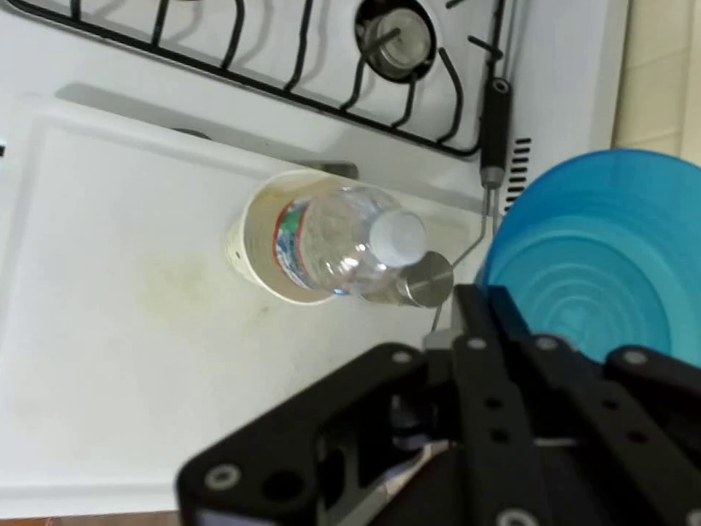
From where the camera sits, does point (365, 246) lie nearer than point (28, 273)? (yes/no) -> yes
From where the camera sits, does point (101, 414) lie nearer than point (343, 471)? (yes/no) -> no
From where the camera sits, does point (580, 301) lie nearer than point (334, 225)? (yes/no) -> yes
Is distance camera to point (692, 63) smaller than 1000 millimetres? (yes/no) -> yes
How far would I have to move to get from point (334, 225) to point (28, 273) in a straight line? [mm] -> Somewhere around 237 millimetres.
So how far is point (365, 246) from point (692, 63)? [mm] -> Roughly 454 millimetres.
